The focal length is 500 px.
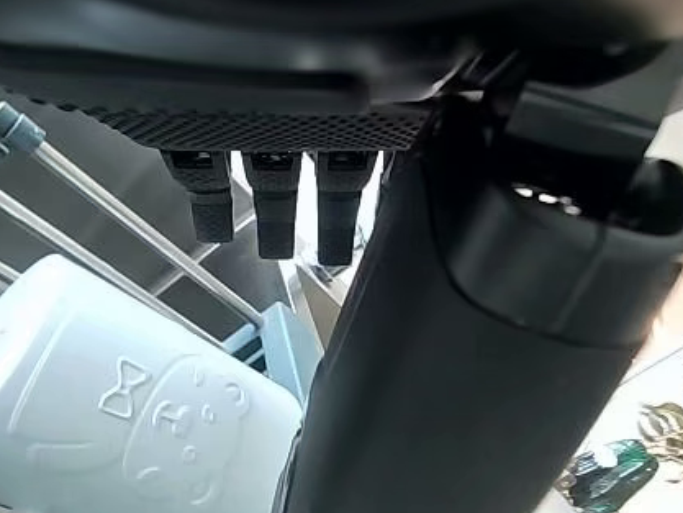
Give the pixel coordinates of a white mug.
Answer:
[100, 422]

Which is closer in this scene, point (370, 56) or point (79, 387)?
point (370, 56)

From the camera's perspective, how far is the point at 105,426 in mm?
152

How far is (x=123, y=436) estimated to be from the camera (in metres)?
0.155

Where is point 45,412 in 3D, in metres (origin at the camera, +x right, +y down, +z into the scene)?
(-0.086, 0.045, 0.141)

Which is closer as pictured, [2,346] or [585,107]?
[585,107]

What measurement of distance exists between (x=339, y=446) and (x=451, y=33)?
62 mm

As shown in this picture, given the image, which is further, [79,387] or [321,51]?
[79,387]

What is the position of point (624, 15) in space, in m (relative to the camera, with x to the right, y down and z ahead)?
(0.028, -0.024, 0.050)

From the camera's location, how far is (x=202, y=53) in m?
0.053

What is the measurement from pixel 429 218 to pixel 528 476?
4.1 cm

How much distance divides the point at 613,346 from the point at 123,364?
14.3 centimetres

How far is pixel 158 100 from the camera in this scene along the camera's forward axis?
63 millimetres

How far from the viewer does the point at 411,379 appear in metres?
0.070

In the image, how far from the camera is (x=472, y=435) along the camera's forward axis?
0.234ft

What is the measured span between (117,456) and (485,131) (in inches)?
5.89

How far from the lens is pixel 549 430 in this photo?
70 mm

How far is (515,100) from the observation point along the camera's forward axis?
58mm
